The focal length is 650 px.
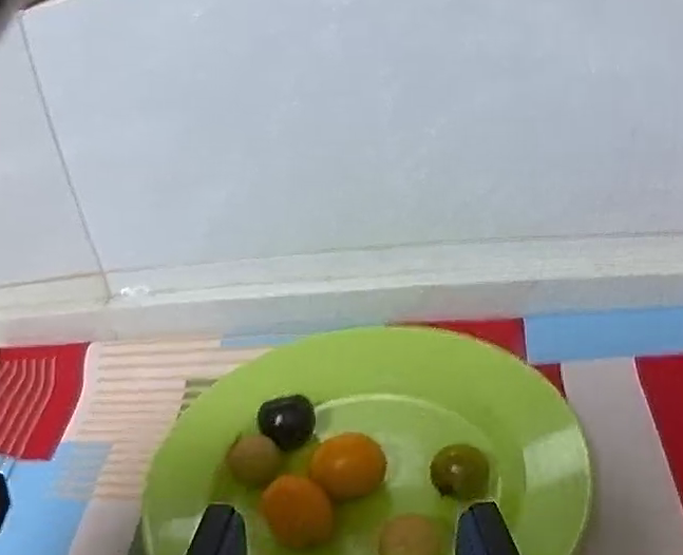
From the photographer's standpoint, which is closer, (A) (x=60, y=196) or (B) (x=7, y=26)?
(B) (x=7, y=26)

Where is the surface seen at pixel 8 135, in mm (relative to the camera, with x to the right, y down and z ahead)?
(-213, -96, 374)

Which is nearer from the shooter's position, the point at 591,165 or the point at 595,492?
the point at 595,492

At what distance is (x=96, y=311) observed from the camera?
425 mm

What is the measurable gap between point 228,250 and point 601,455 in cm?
25.2

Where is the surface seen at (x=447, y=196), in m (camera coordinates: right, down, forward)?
(0.061, -0.047, 0.374)

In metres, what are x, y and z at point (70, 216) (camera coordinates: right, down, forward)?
(-0.179, -0.043, 0.404)

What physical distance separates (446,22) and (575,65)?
7.3cm

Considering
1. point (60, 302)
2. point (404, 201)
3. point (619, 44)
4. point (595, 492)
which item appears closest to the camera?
point (595, 492)

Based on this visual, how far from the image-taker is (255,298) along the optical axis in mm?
407

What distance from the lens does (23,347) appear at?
441mm

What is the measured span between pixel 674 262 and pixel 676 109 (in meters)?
0.097

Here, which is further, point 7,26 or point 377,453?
point 7,26

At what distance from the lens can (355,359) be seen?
378 mm

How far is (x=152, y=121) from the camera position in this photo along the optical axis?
0.364 metres

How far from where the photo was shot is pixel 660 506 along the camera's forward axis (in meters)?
0.273

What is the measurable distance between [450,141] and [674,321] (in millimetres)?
177

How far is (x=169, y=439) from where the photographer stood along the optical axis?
0.336 m

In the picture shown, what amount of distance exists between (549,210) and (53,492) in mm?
336

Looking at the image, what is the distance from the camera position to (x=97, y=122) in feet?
1.199

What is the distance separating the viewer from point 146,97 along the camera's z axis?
0.355 meters

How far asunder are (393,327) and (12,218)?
26.9cm

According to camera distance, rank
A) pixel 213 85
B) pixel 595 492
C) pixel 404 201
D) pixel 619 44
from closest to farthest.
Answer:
pixel 595 492 → pixel 619 44 → pixel 213 85 → pixel 404 201
